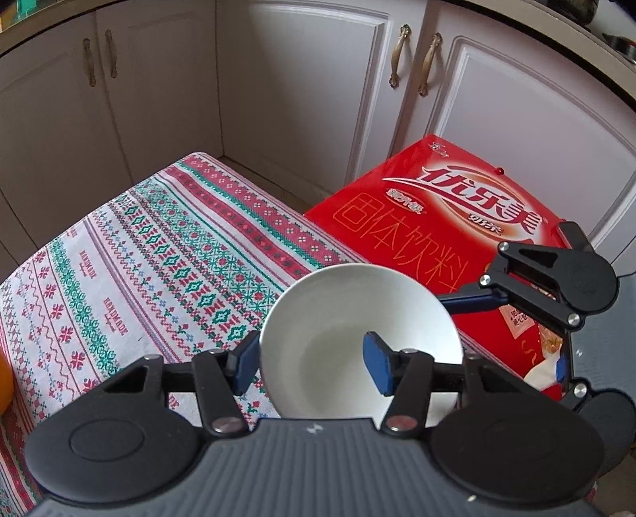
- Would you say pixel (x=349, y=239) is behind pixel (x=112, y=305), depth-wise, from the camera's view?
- Yes
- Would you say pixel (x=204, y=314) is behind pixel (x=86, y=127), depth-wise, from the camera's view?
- No
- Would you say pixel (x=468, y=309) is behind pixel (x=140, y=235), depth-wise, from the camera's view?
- No
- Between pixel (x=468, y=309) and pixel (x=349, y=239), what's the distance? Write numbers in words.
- Fourteen centimetres
